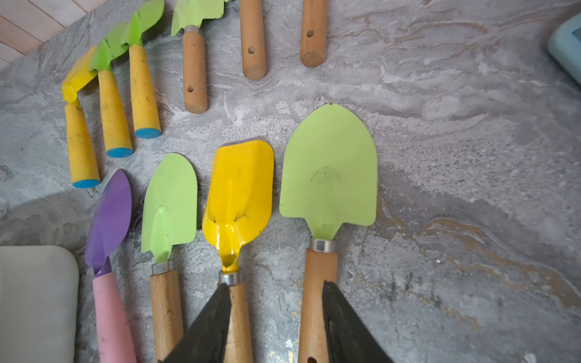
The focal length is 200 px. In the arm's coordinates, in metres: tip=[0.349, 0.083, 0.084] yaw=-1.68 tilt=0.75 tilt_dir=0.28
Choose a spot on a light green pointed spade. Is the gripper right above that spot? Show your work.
Light green pointed spade: at (328, 170)
Spot straight below the gripper: (304, 273)
Gap right in the image ≈ 0.020 m
Gap up in the image ≈ 0.070 m
Image right, in the arm's axes = (cos(yaw), sin(yaw)) = (cos(-1.68), sin(-1.68)) = (-0.109, -0.994)
Image up, in the arm's axes = (-sin(yaw), cos(yaw)) = (0.994, -0.109)
Move = gap right × image right + gap up × image up = 0.020 × (-0.109, -0.994) + 0.070 × (0.994, -0.109) = (0.067, -0.028) m
Target = tip + move = (0.349, 0.083) + (0.067, -0.028) = (0.416, 0.055) m
Length of the move = √(0.067² + (-0.028)²) = 0.073 m
Lined up (within 0.02 m)? 0.073 ≥ 0.02, so no
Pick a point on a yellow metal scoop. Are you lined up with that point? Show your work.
Yellow metal scoop: at (238, 186)
Spot straight below the gripper: (304, 273)
Gap right in the image ≈ -0.055 m
Gap up in the image ≈ 0.061 m
Image right, in the arm's axes = (cos(yaw), sin(yaw)) = (cos(-1.68), sin(-1.68)) = (-0.109, -0.994)
Image up, in the arm's axes = (-sin(yaw), cos(yaw)) = (0.994, -0.109)
Move = gap right × image right + gap up × image up = -0.055 × (-0.109, -0.994) + 0.061 × (0.994, -0.109) = (0.067, 0.048) m
Target = tip + move = (0.349, 0.083) + (0.067, 0.048) = (0.416, 0.131) m
Length of the move = √(0.067² + 0.048²) = 0.082 m
Lined up (within 0.02 m)? 0.082 ≥ 0.02, so no
